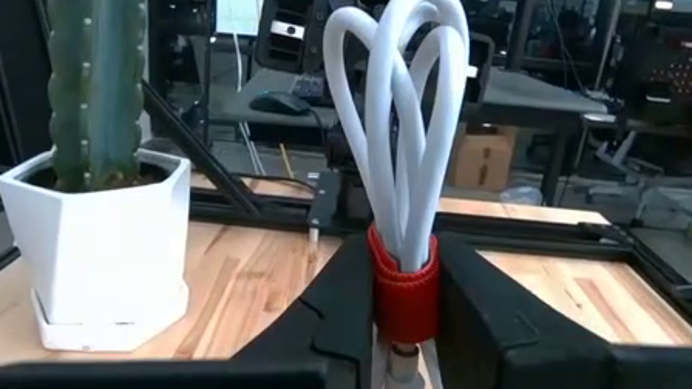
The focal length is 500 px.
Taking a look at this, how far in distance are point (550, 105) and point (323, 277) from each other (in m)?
1.026

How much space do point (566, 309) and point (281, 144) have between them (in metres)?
0.625

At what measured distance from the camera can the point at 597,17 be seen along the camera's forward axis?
3257 millimetres

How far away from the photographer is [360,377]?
0.199 feet

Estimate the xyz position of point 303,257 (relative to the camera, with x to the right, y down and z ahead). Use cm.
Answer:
(-5.0, 7.3, 59.4)

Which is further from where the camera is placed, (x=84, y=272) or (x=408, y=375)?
(x=84, y=272)

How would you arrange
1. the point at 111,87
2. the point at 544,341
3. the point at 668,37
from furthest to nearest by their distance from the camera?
1. the point at 668,37
2. the point at 111,87
3. the point at 544,341

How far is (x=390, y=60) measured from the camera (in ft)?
0.277

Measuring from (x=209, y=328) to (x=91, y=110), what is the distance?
214 mm

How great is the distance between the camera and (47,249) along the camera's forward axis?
0.378 meters

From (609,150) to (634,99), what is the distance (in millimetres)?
1168

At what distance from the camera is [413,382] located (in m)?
0.098

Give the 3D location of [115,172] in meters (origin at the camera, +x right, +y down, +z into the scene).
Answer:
(-0.187, -0.018, 0.405)

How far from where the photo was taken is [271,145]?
1.003 m

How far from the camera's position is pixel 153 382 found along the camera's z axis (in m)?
0.035

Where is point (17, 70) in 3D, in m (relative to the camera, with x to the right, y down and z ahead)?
(-1.616, -0.612, 2.427)

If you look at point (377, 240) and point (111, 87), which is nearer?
point (377, 240)

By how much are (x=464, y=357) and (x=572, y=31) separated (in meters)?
3.720

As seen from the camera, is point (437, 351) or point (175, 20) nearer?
point (437, 351)

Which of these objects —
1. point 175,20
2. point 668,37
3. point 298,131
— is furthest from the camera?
point 175,20

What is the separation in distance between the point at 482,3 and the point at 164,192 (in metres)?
0.908

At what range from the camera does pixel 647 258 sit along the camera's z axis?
0.640 meters

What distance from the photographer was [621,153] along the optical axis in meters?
2.991
